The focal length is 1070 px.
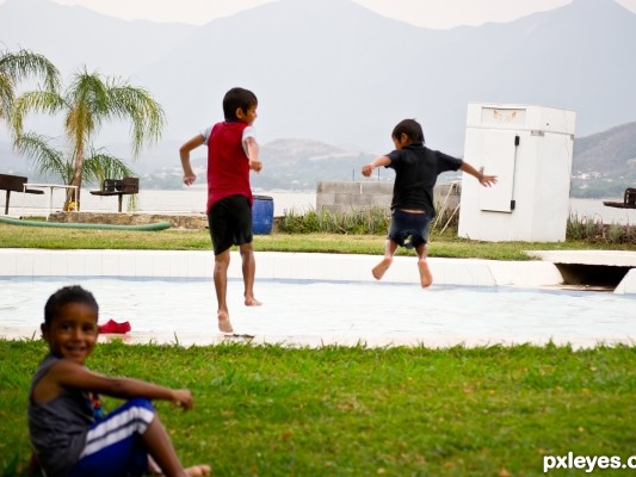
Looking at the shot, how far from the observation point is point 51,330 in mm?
4465

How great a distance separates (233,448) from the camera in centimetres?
493

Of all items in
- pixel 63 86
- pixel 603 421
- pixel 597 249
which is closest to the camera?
pixel 603 421

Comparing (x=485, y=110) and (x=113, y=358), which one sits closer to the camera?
(x=113, y=358)

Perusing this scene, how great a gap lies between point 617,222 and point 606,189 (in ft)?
148

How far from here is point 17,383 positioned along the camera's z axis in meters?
6.16

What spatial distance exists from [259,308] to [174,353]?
15.3 feet

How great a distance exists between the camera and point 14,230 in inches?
661

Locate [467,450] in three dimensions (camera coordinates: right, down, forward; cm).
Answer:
(68, 96, 485)

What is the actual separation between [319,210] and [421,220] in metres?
11.8

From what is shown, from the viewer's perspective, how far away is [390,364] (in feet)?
22.2

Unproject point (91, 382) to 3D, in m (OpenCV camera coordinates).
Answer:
(-0.92, 0.58, 4.32)

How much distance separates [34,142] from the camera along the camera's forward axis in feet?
83.4

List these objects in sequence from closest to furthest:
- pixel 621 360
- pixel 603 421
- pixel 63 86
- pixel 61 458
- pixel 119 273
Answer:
pixel 61 458 → pixel 603 421 → pixel 621 360 → pixel 119 273 → pixel 63 86

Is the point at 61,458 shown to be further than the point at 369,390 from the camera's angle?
No

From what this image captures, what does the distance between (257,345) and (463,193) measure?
1174 centimetres

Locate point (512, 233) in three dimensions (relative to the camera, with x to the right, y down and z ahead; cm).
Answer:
(334, -9, 1840)

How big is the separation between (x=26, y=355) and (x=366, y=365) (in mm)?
2209

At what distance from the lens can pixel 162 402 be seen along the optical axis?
19.3 ft

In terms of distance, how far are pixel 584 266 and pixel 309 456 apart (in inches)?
391

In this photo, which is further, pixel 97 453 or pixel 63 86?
pixel 63 86

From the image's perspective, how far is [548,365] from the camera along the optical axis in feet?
21.9

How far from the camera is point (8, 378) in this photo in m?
6.23
